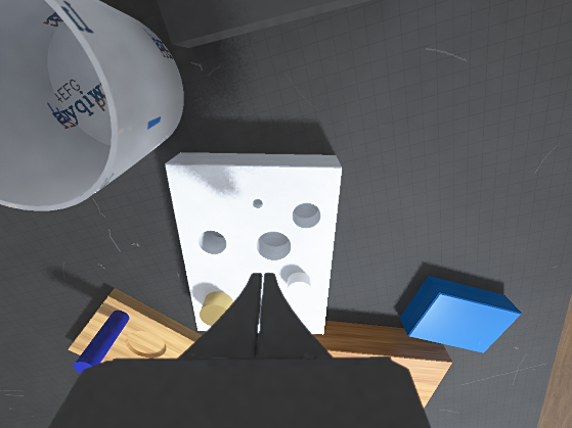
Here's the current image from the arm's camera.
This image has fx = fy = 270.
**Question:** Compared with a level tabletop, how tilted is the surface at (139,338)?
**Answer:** 0 deg.

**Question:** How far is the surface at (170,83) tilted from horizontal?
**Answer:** 86 deg.

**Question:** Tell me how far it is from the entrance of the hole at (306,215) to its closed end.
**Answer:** 13mm.

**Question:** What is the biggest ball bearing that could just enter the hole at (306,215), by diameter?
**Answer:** 17mm.

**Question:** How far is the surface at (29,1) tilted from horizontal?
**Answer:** 86 deg.

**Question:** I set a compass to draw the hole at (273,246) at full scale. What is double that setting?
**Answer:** 21mm.

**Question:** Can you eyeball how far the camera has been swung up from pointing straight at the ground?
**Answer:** 28 deg.

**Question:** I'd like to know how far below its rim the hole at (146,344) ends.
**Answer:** 3mm.

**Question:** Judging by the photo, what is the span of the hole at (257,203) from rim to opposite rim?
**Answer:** 6mm.

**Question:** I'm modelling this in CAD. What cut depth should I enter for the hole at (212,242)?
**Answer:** 20mm.

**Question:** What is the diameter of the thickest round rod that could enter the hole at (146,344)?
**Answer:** 35mm.

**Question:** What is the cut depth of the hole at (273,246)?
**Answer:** 15mm.

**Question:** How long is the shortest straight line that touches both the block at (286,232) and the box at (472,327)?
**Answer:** 65mm.

